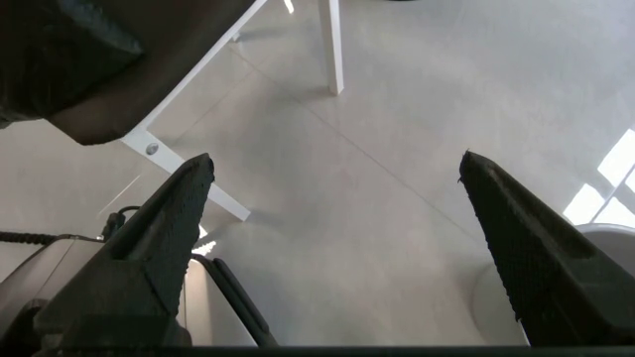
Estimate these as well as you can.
- The point at (x=230, y=75) or the point at (x=239, y=233): which one is nearer the camera? Answer in a sentence.
- Comparing the point at (x=230, y=75) with the point at (x=239, y=233), the nearer to the camera is the point at (x=239, y=233).
- Given the point at (x=431, y=278) and the point at (x=31, y=241), return the one closer to the camera. Answer in a sentence.
- Of the two, the point at (x=431, y=278) and the point at (x=31, y=241), the one nearest the camera is the point at (x=431, y=278).
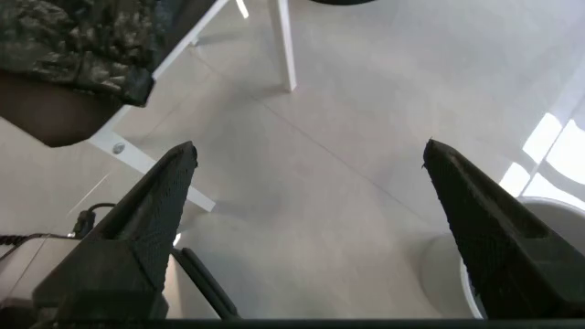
- The point at (x=166, y=55) or the point at (x=285, y=236): which one is nearer the camera? Answer in a sentence.
- Comparing the point at (x=166, y=55) with the point at (x=285, y=236), the nearer to the camera is the point at (x=166, y=55).
- Given the point at (x=463, y=173) and the point at (x=374, y=186), return the one closer to the camera. Answer in a sentence.
- Of the two, the point at (x=463, y=173) and the point at (x=374, y=186), the one nearest the camera is the point at (x=463, y=173).
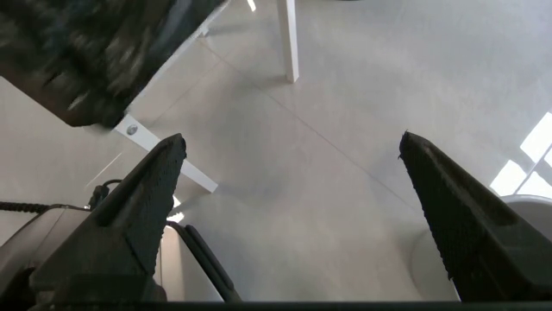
- The point at (x=236, y=70) or the point at (x=285, y=153): which one is nearer the camera? Answer in a sentence.
- Comparing the point at (x=236, y=70) with the point at (x=285, y=153), the nearer to the camera is the point at (x=285, y=153).
- Given the point at (x=344, y=116) and the point at (x=90, y=66), return the one closer to the camera. Answer in a sentence.
- Of the two, the point at (x=344, y=116) and the point at (x=90, y=66), the one nearest the camera is the point at (x=90, y=66).
